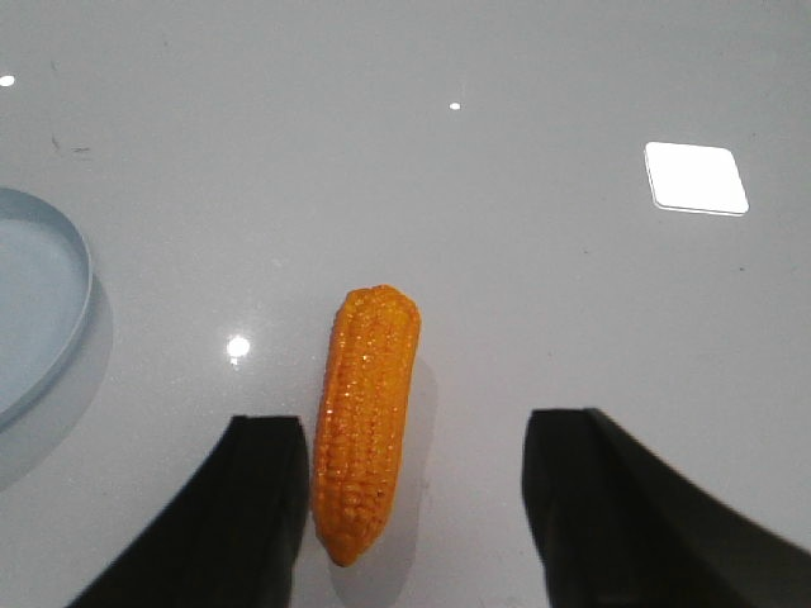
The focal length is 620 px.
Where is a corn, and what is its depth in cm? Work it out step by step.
Location: (375, 332)
Edge pixels: (341, 565), (381, 285)
Apparent size = √((381 - 341)² + (565 - 285)²) = 283 px
Physical size ≈ 13.3 cm
Depth = focal length × physical size / apparent size = 620 × 13.3 / 283 = 29.1 cm
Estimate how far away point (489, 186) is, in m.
0.428
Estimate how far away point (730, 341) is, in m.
0.364
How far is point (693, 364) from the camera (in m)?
0.354
